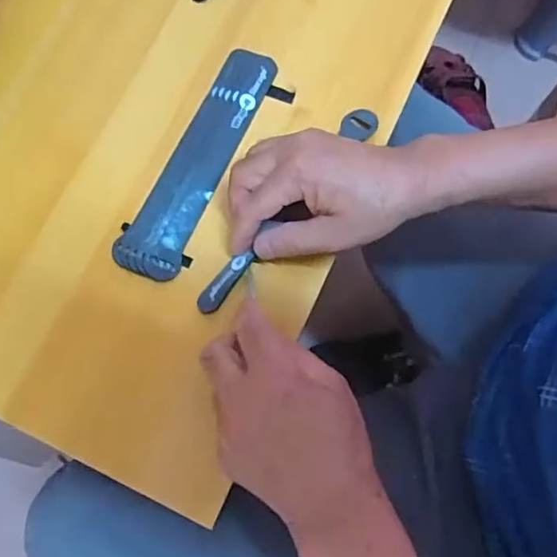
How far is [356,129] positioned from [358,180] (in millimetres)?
95

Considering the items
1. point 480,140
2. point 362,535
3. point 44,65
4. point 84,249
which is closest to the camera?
point 362,535

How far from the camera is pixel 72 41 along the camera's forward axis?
0.456 m

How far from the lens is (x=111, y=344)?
0.397 m

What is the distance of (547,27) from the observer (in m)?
0.940

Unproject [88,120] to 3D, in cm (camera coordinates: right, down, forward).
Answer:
(-15.5, -13.0, 44.1)

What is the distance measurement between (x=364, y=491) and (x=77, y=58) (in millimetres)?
401

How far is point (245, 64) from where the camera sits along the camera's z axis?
437mm

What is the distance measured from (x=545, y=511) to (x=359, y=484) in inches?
4.57

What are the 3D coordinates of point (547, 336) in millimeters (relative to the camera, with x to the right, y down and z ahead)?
(177, 38, 359)

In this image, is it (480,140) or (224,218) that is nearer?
(480,140)

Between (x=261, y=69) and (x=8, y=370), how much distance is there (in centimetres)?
29.5

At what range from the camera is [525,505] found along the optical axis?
34.4cm

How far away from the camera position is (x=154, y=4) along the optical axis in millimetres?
462

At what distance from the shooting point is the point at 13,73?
0.448 meters

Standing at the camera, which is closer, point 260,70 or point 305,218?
point 305,218

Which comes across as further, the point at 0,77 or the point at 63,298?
the point at 0,77

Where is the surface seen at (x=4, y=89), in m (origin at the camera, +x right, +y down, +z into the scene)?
(-0.225, -0.155, 0.444)

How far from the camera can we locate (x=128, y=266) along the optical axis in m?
0.403

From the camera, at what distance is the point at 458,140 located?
14.26 inches

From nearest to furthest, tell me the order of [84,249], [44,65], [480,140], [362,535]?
[362,535] → [480,140] → [84,249] → [44,65]

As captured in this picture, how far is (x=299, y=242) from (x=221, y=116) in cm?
13.7

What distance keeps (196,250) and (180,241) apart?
0.050 ft
